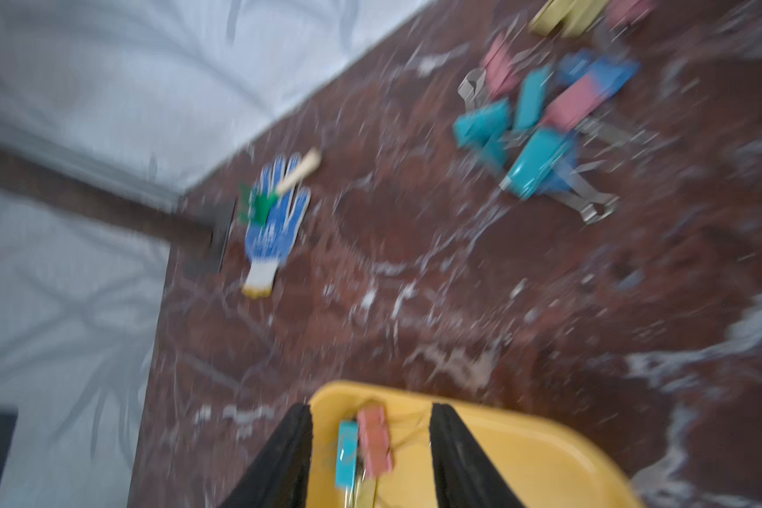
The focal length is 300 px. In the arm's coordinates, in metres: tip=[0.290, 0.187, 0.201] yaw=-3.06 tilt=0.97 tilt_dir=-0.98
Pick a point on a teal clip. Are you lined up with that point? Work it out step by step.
Teal clip: at (532, 94)
Where the gripper would land, going straight down: (507, 381)
Offset right in the image ≈ 0.060 m
Offset up in the image ≈ 0.229 m
Image right, in the arm's axes = (cos(yaw), sin(yaw)) = (cos(-3.06), sin(-3.06)) = (-0.997, -0.082)
Image up, in the arm's axes = (-sin(yaw), cos(yaw)) = (0.082, -0.997)
Move = offset right × image right + offset up × image up = 0.060 × (-0.997, -0.082) + 0.229 × (0.082, -0.997) = (-0.041, -0.233) m
Goal = tip + move = (0.290, 0.187) + (-0.041, -0.233) = (0.249, -0.046) m
Distance to move = √((-0.041)² + (-0.233)²) = 0.237 m
Lined up (within 0.02 m)? 0.237 ≥ 0.02, so no
